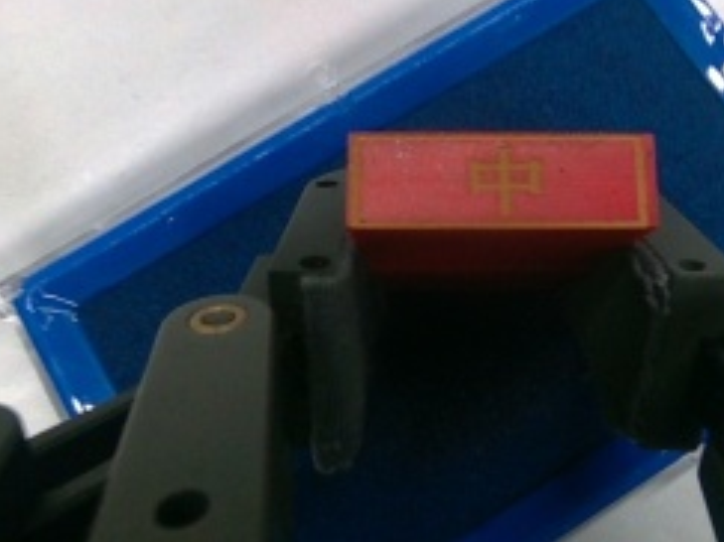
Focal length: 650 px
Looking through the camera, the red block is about three inches away.
